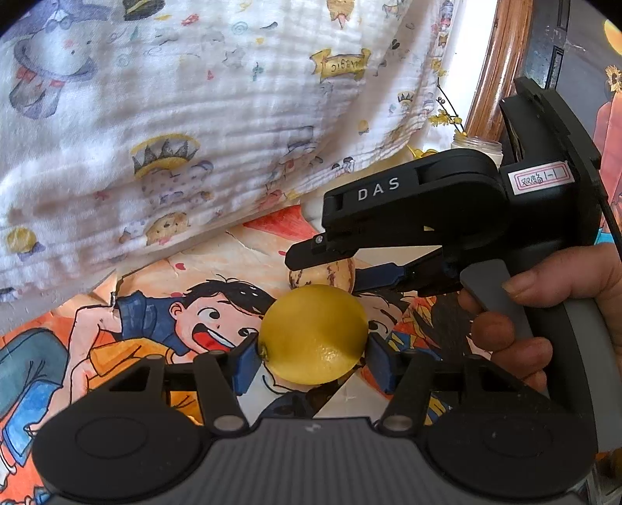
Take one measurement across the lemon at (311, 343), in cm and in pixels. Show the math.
Actual size ≈ 5.2 cm
Endpoints: (302, 385), (324, 284)
Size in pixels = √((324 − 302)² + (385 − 284)²) = 103 px
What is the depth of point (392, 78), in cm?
26.5
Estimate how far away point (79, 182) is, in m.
0.084
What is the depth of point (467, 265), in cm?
13.9
